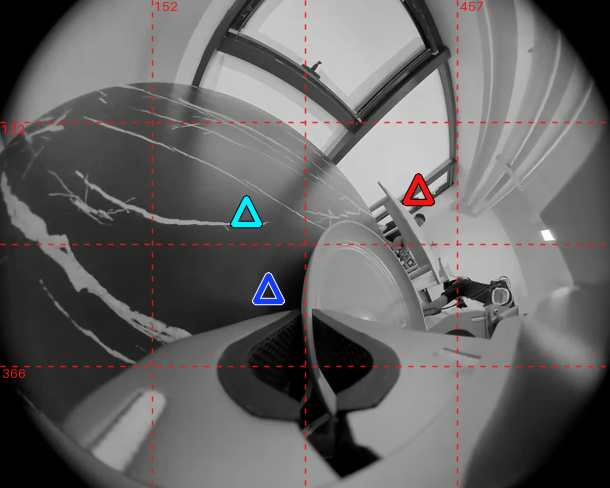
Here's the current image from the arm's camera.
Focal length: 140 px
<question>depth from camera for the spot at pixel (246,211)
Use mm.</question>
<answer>134 mm</answer>
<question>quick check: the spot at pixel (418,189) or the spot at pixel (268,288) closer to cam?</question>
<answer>The spot at pixel (268,288)</answer>
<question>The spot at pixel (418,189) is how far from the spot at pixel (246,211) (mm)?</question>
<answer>2643 mm</answer>
